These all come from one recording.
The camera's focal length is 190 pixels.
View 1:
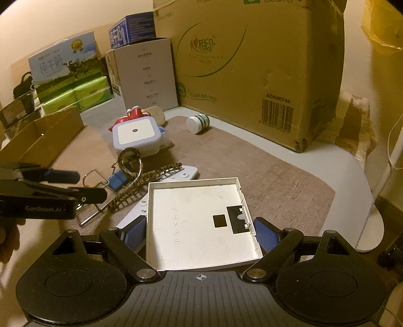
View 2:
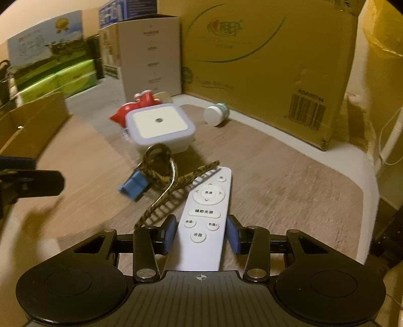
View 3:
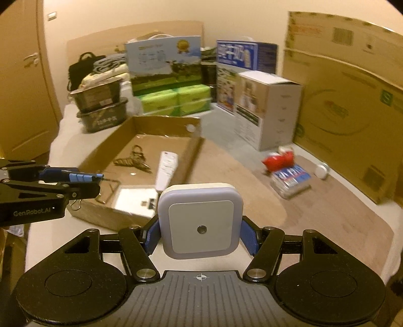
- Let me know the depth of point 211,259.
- roughly 260 mm
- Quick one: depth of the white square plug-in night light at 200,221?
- roughly 117 mm
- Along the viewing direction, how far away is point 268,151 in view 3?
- roughly 470 mm
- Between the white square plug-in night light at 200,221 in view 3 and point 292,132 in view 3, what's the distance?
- roughly 470 mm
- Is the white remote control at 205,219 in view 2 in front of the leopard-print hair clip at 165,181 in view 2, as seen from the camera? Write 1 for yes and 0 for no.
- 1
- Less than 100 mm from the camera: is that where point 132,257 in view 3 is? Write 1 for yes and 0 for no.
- 1
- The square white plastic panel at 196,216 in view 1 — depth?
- roughly 144 mm
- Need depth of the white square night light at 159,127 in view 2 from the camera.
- roughly 179 mm
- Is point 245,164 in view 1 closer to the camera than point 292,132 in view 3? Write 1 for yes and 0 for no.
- 1
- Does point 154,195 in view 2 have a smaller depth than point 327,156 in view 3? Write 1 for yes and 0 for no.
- 1
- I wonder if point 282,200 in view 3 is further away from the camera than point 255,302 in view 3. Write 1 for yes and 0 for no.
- 1
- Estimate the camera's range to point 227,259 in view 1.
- roughly 121 mm
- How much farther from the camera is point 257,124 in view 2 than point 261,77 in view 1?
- 52 mm
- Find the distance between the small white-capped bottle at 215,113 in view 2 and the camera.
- roughly 274 mm
